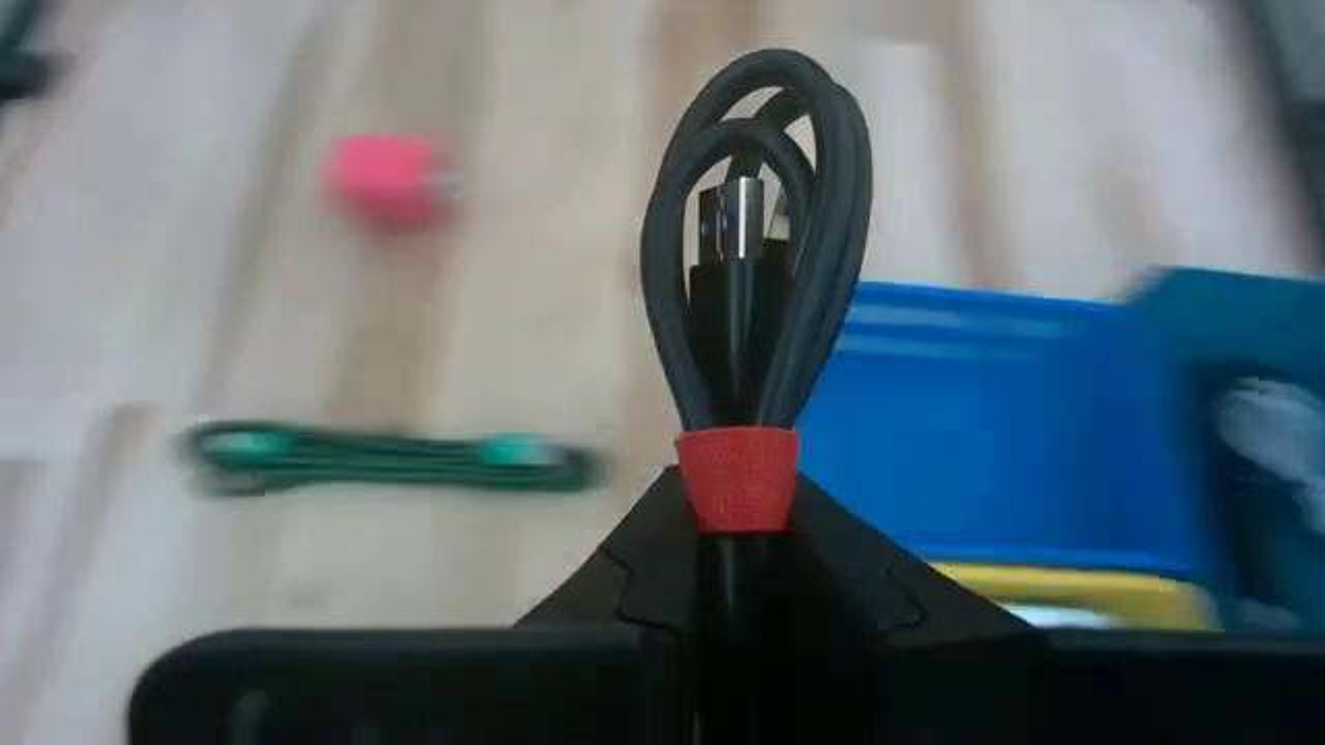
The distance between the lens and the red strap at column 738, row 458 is 8cm.
